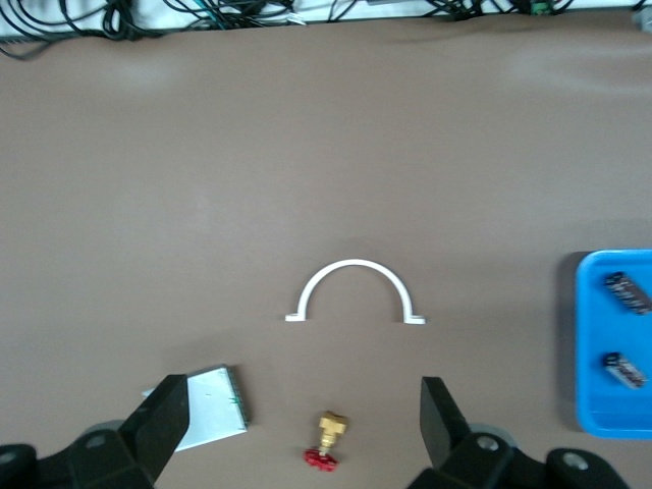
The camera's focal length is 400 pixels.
Next: depth of pixel <631, 458> minus depth of pixel <555, 463>. A rough figure will do. Tell me briefly. About 48 cm.
How far back from the lens is pixel <417, 80>? A rough figure will do. Tell me briefly. Pixel <417, 80> sits about 58 cm away.
What's the range from the camera to pixel <533, 346>? A rough figure will do. Tell me briefly. Close to 58 cm.
how far away is pixel <225, 412> from pixel <41, 447>
A rough figure will do. Tell me briefly. My estimate is 33 cm.
